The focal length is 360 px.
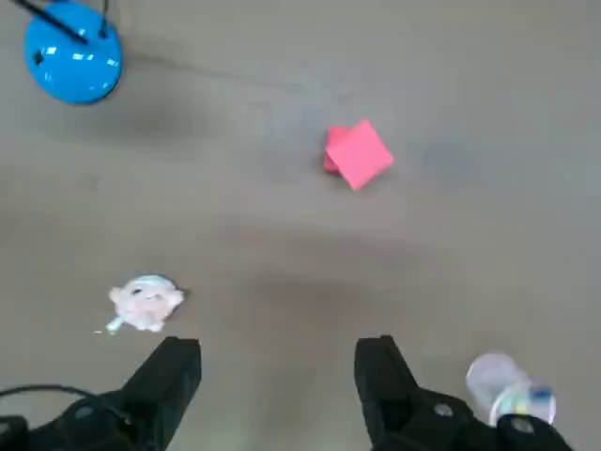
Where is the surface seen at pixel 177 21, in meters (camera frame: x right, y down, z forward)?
(-0.185, -0.306, 0.528)

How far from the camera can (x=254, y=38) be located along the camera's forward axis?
53.0 centimetres

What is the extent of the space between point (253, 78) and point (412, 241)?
1.154ft

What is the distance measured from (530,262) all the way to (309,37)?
19.37 inches

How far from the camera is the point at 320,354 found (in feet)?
2.02

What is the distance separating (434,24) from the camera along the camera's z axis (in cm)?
52.2

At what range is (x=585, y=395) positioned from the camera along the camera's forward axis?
24.41 inches

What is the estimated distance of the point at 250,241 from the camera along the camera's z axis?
22.96 inches

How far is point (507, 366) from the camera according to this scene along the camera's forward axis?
22.62 inches

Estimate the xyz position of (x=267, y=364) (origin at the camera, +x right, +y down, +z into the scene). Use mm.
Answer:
(-62, 231, 621)

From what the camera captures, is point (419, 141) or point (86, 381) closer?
point (419, 141)

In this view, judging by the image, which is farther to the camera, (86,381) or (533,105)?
(86,381)

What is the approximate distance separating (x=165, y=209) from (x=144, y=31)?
264 millimetres

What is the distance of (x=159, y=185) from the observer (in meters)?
0.57

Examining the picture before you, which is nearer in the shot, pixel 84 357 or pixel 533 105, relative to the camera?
pixel 533 105

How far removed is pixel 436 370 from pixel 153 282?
1.598 feet

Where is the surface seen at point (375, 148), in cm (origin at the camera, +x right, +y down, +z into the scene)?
(8.7, -9.7, 43.8)

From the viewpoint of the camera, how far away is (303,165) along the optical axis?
22.08 inches

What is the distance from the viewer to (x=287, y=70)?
21.14 inches

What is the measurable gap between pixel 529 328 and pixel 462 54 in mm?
451

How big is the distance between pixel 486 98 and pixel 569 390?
51.3cm
